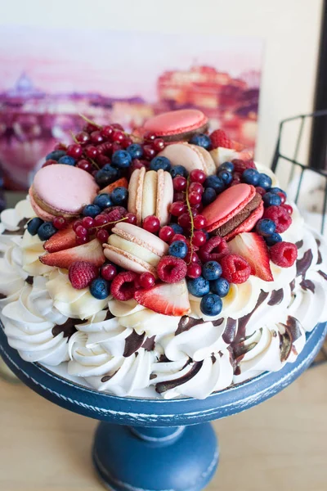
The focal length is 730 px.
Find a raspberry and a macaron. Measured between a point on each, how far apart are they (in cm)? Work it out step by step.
Raspberry: pixel (235, 268), depth ≈ 44.8 cm
Macaron: pixel (61, 191), depth ≈ 49.5 cm
Difference in the image plane ≈ 12.4 cm
Depth difference = 49.5 - 44.8 = 4.7 cm
Total distance = √(difference in the image plane² + depth difference²) = √(12.4² + 4.7²) = 13.3 cm
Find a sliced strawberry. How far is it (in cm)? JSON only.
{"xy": [76, 255], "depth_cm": 46.6}
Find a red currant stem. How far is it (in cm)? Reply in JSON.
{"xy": [190, 219], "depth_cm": 46.4}
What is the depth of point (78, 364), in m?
0.46
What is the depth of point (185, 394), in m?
0.45
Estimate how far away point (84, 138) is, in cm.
54.6
